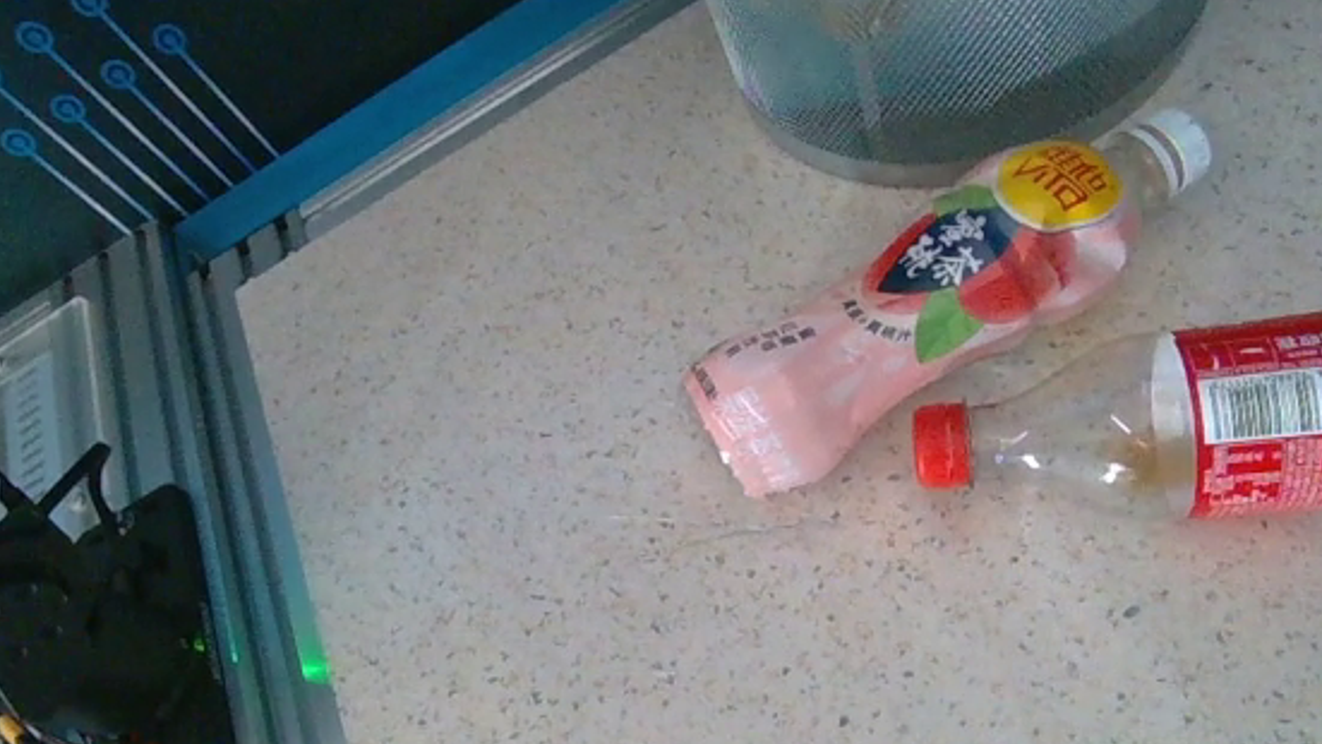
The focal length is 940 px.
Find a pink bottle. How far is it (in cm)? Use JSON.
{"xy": [1028, 241], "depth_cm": 32.1}
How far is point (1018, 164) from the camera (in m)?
0.330
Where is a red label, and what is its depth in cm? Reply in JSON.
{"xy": [1277, 385], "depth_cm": 27.5}
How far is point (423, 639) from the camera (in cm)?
41.3
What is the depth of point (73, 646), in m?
0.367
